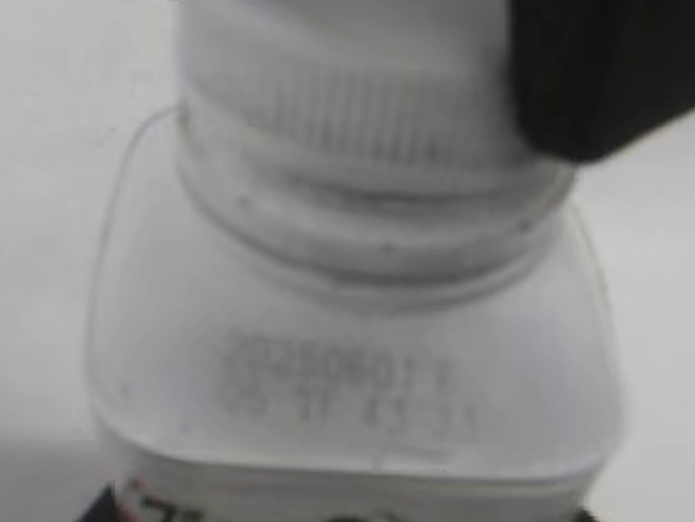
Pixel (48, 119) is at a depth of 248mm.
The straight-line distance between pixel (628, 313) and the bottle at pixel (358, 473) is 148mm.
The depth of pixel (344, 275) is 74mm.
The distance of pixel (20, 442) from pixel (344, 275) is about 119mm.
